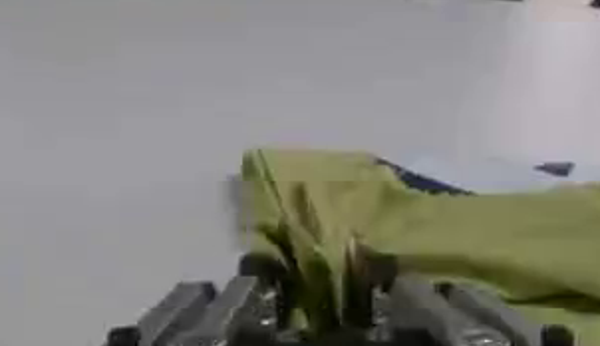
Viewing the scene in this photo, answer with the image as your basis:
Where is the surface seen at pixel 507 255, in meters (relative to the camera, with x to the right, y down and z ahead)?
(0.071, 0.028, 0.231)

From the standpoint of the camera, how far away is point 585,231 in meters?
0.245

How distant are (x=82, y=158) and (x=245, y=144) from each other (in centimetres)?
7.3

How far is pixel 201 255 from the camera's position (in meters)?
0.235

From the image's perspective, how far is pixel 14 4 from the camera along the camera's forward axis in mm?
443

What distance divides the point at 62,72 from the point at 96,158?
99 millimetres

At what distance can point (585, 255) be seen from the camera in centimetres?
23.4

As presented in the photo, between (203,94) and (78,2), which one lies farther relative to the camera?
(78,2)

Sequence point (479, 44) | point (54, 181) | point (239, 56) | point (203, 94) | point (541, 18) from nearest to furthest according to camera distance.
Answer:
point (54, 181)
point (203, 94)
point (239, 56)
point (479, 44)
point (541, 18)

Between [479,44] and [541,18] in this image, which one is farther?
[541,18]

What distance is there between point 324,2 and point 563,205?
0.306m

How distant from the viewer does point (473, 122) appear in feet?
1.145

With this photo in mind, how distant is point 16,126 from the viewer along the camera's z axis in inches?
11.84

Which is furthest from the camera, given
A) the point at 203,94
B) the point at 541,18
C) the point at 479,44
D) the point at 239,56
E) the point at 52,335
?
the point at 541,18

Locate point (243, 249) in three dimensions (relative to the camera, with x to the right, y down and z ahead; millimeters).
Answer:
(-21, 27, 239)

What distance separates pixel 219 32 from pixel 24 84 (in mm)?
139

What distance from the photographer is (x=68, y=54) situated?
38.0 centimetres

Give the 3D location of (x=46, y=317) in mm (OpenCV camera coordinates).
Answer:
(-78, 44, 202)

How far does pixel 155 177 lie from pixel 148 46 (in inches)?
6.00

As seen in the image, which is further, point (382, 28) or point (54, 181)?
point (382, 28)

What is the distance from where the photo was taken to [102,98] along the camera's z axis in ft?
1.092

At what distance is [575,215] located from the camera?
0.251m

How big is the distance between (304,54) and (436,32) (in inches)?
4.59
